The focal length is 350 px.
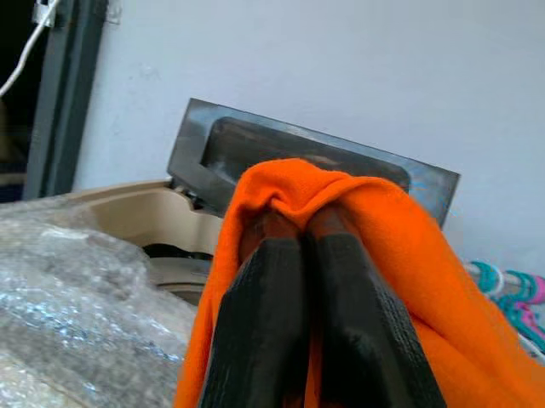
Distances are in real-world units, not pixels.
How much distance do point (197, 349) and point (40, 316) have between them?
19.3 cm

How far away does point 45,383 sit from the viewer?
0.190 metres

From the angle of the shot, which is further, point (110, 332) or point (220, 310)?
point (110, 332)

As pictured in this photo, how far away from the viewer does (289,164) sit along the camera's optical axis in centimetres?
9.7

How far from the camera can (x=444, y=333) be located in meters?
0.085

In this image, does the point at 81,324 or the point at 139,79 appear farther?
the point at 139,79

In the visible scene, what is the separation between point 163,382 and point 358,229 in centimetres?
15.7

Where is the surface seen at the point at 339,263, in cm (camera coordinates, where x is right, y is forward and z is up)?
(1.3, 6.8, -1.3)

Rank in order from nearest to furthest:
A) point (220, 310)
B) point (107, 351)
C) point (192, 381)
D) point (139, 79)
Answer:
point (220, 310)
point (192, 381)
point (107, 351)
point (139, 79)

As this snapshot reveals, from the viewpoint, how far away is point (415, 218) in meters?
0.097

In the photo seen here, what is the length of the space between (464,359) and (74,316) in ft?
0.764

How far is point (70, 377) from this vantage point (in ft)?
0.624

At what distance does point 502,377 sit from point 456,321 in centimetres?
1.6

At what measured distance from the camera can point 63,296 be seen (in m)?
0.239

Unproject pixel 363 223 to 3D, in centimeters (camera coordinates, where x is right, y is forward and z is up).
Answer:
(2.5, 9.6, -0.7)

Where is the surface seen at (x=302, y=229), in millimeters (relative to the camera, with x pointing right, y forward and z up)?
(8, 88, -8)

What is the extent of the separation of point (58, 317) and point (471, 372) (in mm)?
246

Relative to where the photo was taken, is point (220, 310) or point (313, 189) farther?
point (313, 189)

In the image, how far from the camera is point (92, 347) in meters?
0.206

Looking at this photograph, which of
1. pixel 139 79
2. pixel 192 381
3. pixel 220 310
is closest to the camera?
pixel 220 310

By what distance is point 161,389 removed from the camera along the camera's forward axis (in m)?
0.186

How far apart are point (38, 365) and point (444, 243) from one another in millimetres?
238

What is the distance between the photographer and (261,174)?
0.096 m
